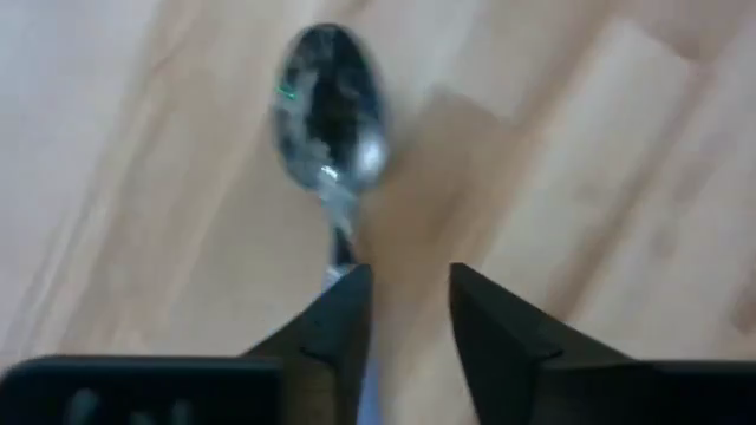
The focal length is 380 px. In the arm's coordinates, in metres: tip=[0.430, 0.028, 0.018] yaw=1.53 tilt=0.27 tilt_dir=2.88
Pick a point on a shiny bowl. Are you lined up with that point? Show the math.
Shiny bowl: pixel (328, 106)
Spot straight below the gripper: (406, 266)
Error right in the image ≈ -0.024 m
Error up in the image ≈ 0.049 m
Image right, in the arm's axes = (cos(yaw), sin(yaw)) = (cos(1.53), sin(1.53)) = (0.041, 0.999)
Image up, in the arm's axes = (-sin(yaw), cos(yaw)) = (-0.999, 0.041)
Move = error right * image right + error up * image up = -0.024 * (0.041, 0.999) + 0.049 * (-0.999, 0.041) = (-0.050, -0.022) m
Target = tip + move = (0.430, 0.028) + (-0.050, -0.022) = (0.380, 0.006) m
Distance to move = sqrt((-0.050)^2 + (-0.022)^2) = 0.055 m
Lined up (within 0.02 m)? 0.055 >= 0.02, so no
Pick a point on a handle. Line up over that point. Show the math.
Handle: pixel (343, 250)
Spot straight below the gripper: (406, 266)
Error right in the image ≈ -0.021 m
Error up in the image ≈ 0.006 m
Image right, in the arm's axes = (cos(yaw), sin(yaw)) = (cos(1.53), sin(1.53)) = (0.041, 0.999)
Image up, in the arm's axes = (-sin(yaw), cos(yaw)) = (-0.999, 0.041)
Move = error right * image right + error up * image up = -0.021 * (0.041, 0.999) + 0.006 * (-0.999, 0.041) = (-0.007, -0.021) m
Target = tip + move = (0.430, 0.028) + (-0.007, -0.021) = (0.423, 0.007) m
Distance to move = sqrt((-0.007)^2 + (-0.021)^2) = 0.022 m
Lined up before moving (within 0.02 m)? 0.022 >= 0.02, so no
